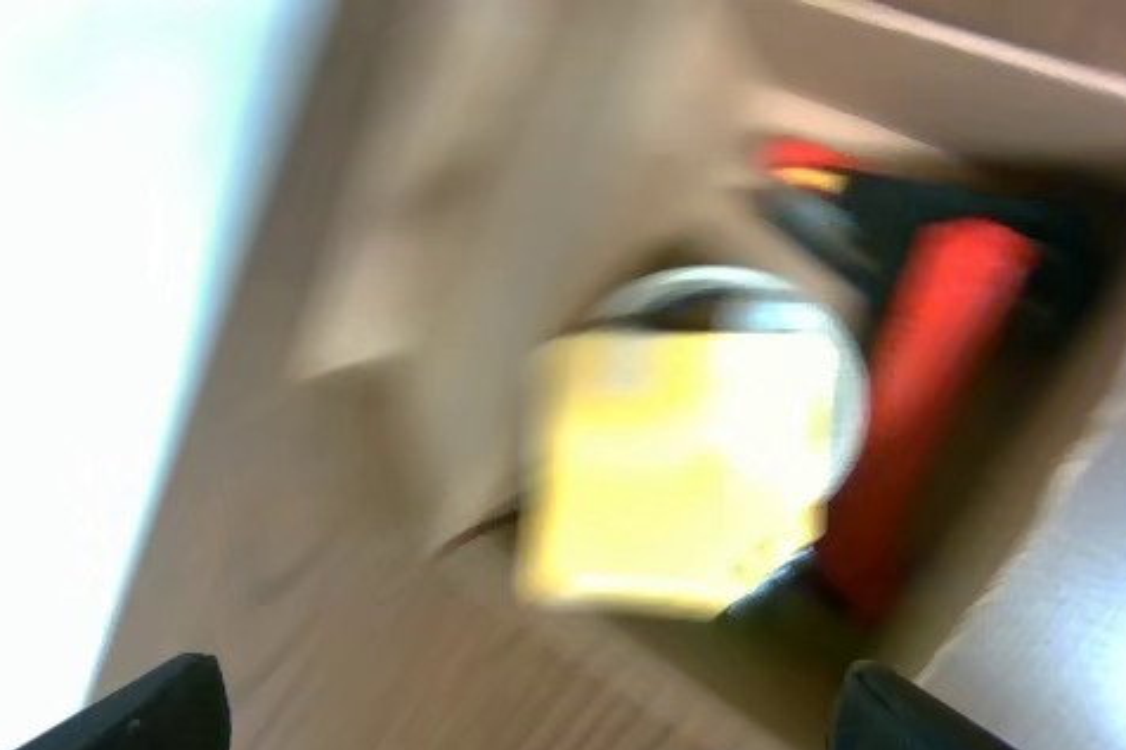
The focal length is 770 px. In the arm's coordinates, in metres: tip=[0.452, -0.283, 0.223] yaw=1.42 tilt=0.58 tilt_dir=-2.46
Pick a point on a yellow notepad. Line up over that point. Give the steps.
Yellow notepad: pixel (684, 427)
Where the gripper would land: (723, 519)
Offset right in the picture ≈ -0.012 m
Offset up in the picture ≈ 0.025 m
Picture right, in the arm's axes = (cos(yaw), sin(yaw)) = (cos(1.42), sin(1.42)) = (0.150, 0.989)
Picture up, in the arm's axes = (-sin(yaw), cos(yaw)) = (-0.989, 0.150)
Move = offset right × picture right + offset up × picture up = -0.012 × (0.150, 0.989) + 0.025 × (-0.989, 0.150) = (-0.027, -0.008) m
Goal = tip + move = (0.452, -0.283) + (-0.027, -0.008) = (0.425, -0.291) m
Distance to move = √((-0.027)² + (-0.008)²) = 0.028 m
Already lined up (within 0.02 m)? 0.028 ≥ 0.02, so no
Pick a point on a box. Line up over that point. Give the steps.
Box: pixel (663, 81)
Where the gripper would land: (723, 519)
Offset right in the picture ≈ -0.048 m
Offset up in the picture ≈ 0.156 m
Picture right, in the arm's axes = (cos(yaw), sin(yaw)) = (cos(1.42), sin(1.42)) = (0.150, 0.989)
Picture up, in the arm's axes = (-sin(yaw), cos(yaw)) = (-0.989, 0.150)
Move = offset right × picture right + offset up × picture up = -0.048 × (0.150, 0.989) + 0.156 × (-0.989, 0.150) = (-0.161, -0.024) m
Goal = tip + move = (0.452, -0.283) + (-0.161, -0.024) = (0.291, -0.307) m
Distance to move = √((-0.161)² + (-0.024)²) = 0.163 m
Already lined up (within 0.02 m)? 0.163 ≥ 0.02, so no
